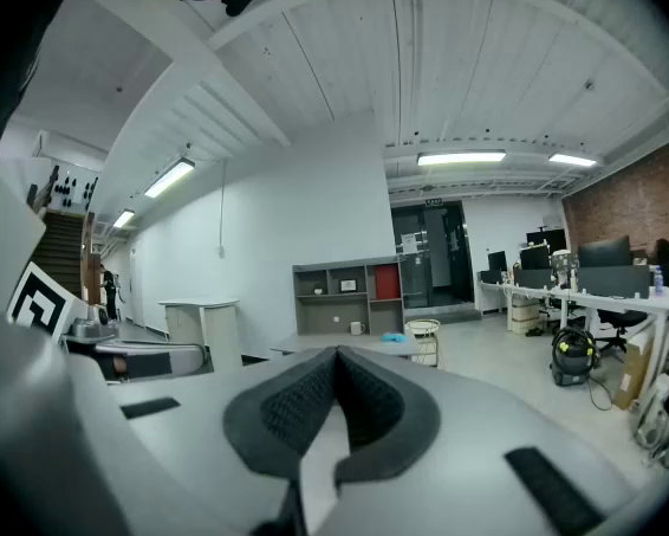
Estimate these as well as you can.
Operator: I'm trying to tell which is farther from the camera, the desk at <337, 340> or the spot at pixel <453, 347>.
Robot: The more distant is the spot at pixel <453, 347>.
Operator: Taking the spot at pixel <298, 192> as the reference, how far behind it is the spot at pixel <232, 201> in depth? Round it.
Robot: Something like 0.3 m.
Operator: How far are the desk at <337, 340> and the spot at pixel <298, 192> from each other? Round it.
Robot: Looks like 1.4 m.
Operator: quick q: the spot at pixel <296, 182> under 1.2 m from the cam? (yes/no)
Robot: No
